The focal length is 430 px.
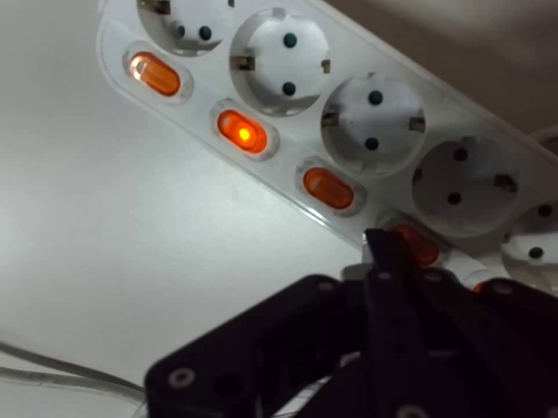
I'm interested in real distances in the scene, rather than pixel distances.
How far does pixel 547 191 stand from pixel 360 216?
0.071 metres

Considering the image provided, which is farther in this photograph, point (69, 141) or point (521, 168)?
point (69, 141)

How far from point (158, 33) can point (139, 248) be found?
12.5 centimetres

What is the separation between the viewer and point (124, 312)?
0.879 ft

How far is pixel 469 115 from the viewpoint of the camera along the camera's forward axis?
150 mm

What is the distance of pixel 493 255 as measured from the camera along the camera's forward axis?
165 mm

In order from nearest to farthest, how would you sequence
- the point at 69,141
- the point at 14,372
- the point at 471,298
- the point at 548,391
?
the point at 548,391
the point at 471,298
the point at 69,141
the point at 14,372

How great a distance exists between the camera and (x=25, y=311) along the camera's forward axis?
0.924 feet

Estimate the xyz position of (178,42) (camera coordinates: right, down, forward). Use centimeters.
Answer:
(-4.0, -6.8, 17.7)

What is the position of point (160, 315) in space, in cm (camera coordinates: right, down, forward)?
(-7.1, 6.5, 26.4)

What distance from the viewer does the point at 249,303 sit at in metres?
0.249

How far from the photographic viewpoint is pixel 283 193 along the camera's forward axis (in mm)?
180

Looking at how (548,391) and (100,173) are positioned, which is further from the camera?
(100,173)

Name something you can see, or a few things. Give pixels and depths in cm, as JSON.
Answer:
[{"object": "end switch", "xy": [155, 74], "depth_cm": 17.3}]

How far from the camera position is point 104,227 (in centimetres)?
25.0

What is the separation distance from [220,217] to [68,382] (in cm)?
15.6

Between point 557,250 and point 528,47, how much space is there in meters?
0.089

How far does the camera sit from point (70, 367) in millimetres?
290
